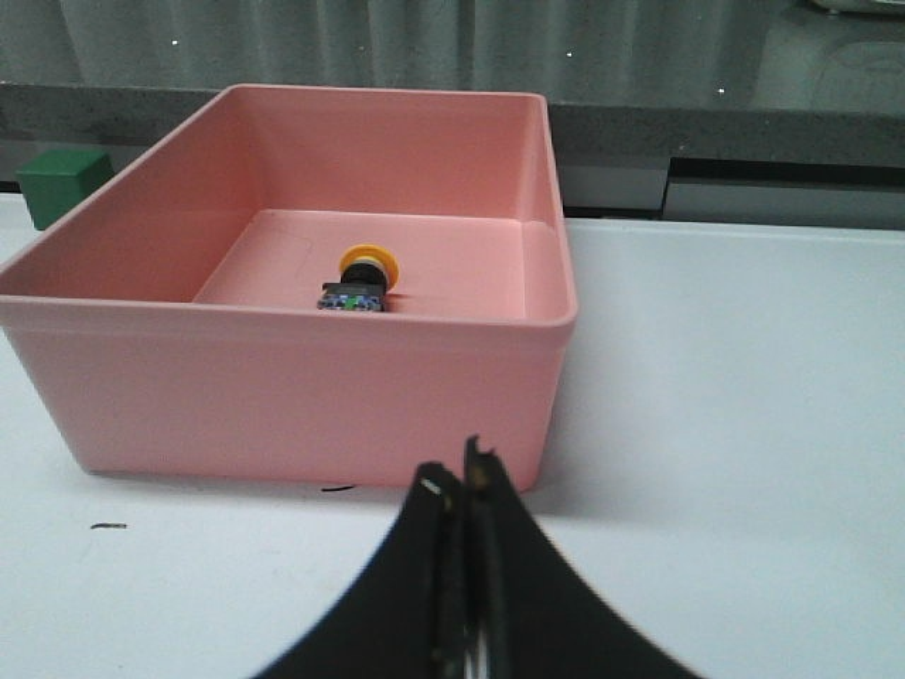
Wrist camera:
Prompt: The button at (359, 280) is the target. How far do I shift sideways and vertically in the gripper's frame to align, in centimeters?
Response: 6.0 left, 5.5 down

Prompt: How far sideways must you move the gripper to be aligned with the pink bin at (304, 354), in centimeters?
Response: 6.1 left

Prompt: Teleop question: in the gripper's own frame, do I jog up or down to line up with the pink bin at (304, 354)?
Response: down

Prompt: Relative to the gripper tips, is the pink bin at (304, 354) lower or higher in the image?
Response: higher

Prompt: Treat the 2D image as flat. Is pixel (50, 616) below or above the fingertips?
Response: below

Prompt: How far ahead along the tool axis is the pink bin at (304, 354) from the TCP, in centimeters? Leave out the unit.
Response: 15.8

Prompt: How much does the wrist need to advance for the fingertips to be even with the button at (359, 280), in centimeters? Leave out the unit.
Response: 31.1

